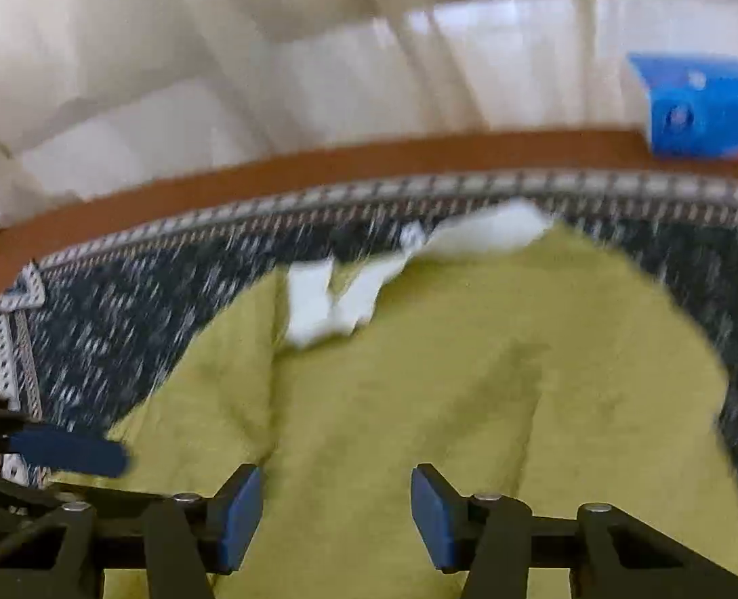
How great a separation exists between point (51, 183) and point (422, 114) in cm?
56.7

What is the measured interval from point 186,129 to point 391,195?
0.28 meters

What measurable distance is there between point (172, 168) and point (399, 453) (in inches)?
19.40

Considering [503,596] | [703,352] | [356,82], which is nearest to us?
[503,596]

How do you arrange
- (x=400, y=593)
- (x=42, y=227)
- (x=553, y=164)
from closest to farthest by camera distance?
(x=400, y=593) < (x=553, y=164) < (x=42, y=227)

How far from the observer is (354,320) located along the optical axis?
0.30 metres

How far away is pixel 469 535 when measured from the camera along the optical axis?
88 millimetres

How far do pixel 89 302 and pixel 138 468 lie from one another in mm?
235

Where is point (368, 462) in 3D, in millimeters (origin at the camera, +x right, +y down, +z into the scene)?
(0, 77, 231)

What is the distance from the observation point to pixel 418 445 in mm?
230

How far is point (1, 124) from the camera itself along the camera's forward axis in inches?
22.48

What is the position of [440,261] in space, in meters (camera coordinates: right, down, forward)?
(0.044, -0.024, 0.313)

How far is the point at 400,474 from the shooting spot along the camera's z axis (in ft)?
0.73

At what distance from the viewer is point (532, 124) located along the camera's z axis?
17.00 inches

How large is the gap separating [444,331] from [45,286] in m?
0.46

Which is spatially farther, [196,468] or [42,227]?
[42,227]

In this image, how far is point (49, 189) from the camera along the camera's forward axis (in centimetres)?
66.3

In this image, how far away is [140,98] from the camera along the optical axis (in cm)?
50.0

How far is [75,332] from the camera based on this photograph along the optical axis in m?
0.40

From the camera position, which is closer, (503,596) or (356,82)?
(503,596)

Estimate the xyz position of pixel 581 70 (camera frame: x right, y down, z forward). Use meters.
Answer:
(0.184, -0.204, 0.382)

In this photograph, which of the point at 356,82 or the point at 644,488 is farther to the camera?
the point at 356,82

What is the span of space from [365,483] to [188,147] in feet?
1.53
